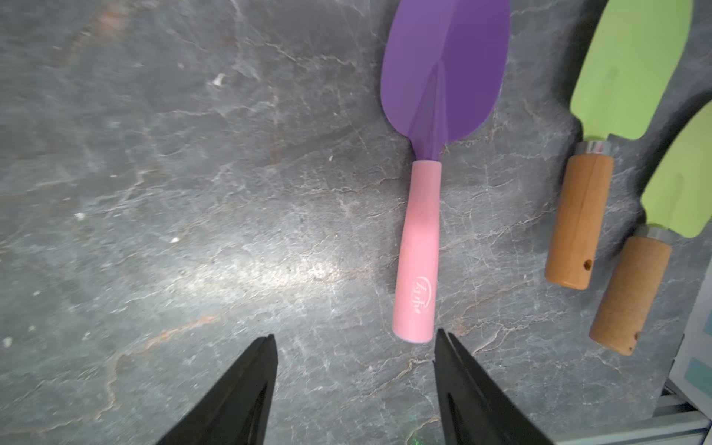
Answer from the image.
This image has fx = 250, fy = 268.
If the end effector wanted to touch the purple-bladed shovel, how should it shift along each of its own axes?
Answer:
Approximately 54 mm to the right, 108 mm up and 104 mm forward.
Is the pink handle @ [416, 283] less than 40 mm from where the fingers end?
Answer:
no
